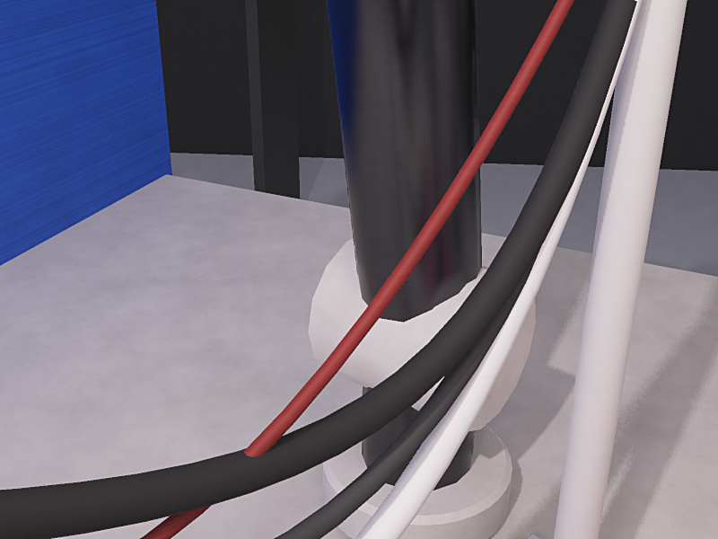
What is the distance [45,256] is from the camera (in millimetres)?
933

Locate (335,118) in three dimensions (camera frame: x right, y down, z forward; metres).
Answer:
(-0.090, -0.573, 3.420)

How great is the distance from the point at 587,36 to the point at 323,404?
2802 mm

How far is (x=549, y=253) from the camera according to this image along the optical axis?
32.9 centimetres

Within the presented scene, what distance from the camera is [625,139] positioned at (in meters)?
0.351

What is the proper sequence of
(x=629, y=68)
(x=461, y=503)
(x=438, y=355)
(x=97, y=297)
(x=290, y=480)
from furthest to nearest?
(x=97, y=297) → (x=290, y=480) → (x=461, y=503) → (x=629, y=68) → (x=438, y=355)

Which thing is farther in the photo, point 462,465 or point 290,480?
point 290,480

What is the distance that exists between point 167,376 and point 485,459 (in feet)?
0.927

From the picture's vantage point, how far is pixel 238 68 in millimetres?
3365

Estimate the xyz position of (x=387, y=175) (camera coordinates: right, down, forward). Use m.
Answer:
(0.014, -0.047, 0.454)

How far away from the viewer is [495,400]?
0.541 metres

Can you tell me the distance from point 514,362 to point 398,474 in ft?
0.330

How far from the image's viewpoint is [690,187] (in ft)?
10.637

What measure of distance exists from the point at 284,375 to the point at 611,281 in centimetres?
40.5

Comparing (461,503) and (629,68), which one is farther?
(461,503)

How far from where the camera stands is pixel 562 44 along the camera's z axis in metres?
3.228

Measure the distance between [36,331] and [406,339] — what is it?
430 millimetres

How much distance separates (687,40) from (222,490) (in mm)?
3290

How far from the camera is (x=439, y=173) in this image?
454 millimetres

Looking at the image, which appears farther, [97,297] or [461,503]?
[97,297]

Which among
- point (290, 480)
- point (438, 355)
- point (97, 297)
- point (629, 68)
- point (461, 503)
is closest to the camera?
point (438, 355)

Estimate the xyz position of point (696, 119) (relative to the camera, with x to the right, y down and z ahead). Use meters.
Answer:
(1.235, -0.548, 3.310)

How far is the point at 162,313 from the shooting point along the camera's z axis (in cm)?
82.9
